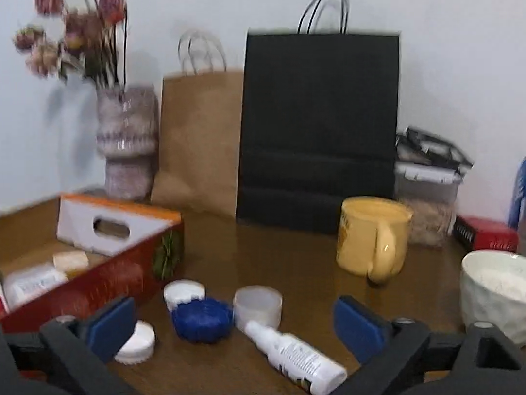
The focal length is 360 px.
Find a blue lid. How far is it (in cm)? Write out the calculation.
Location: (201, 319)
Edge pixels: (171, 320), (232, 320)
Apparent size = 232 - 171 = 61 px
Actual size: about 5.3 cm
Depth = focal length * actual size / apparent size = 360 * 5.3 / 61 = 31.3 cm
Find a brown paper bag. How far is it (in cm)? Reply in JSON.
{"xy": [201, 101], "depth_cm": 66.5}
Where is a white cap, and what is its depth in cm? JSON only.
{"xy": [139, 348], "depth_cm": 26.8}
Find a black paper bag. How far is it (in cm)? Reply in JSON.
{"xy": [320, 95], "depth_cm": 52.6}
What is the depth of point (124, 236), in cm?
46.6
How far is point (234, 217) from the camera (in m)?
0.64
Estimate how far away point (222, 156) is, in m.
0.65
